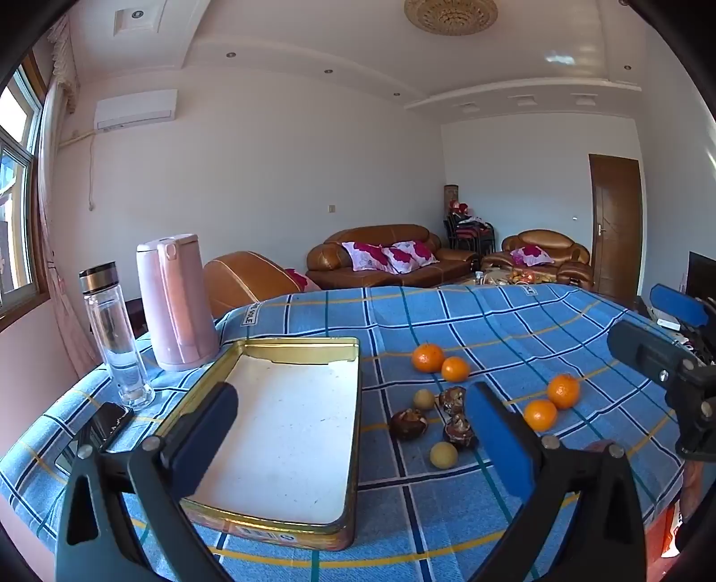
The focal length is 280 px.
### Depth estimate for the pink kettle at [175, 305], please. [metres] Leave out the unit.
0.341

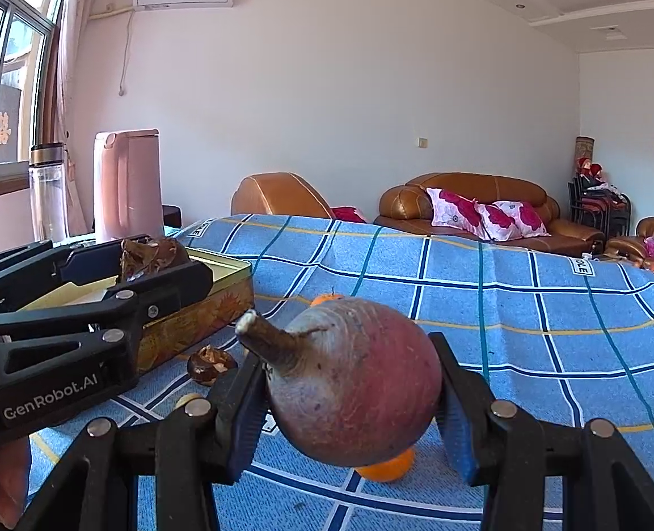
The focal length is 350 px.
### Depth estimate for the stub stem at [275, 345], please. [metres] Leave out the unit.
0.080

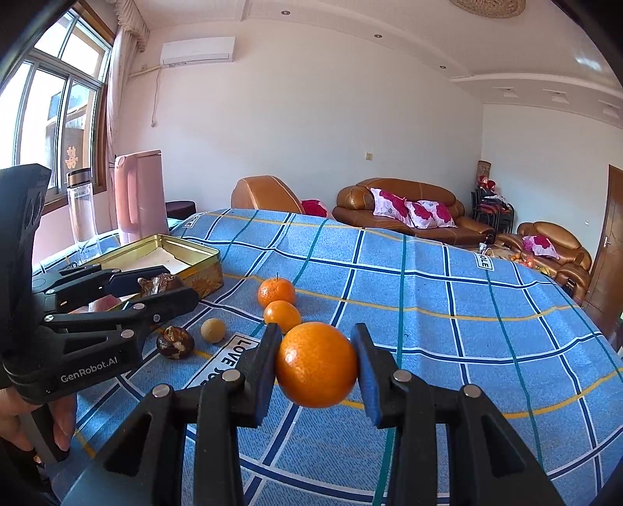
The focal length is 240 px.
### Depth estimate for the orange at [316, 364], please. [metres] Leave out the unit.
0.088

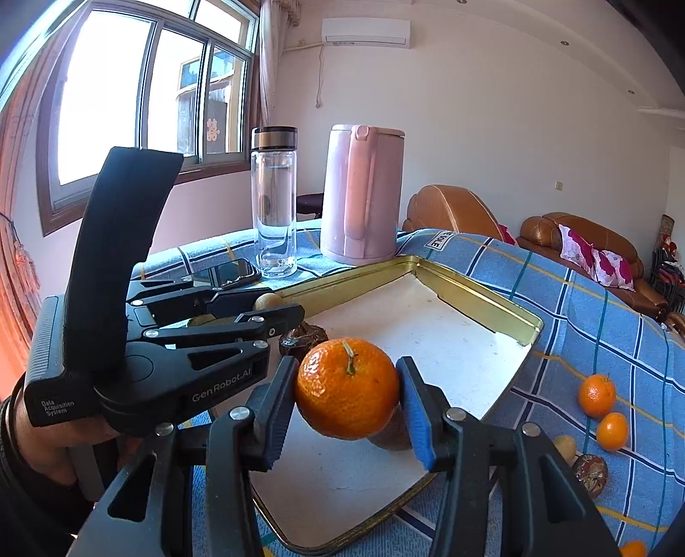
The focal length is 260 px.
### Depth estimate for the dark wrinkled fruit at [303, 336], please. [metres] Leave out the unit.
0.212

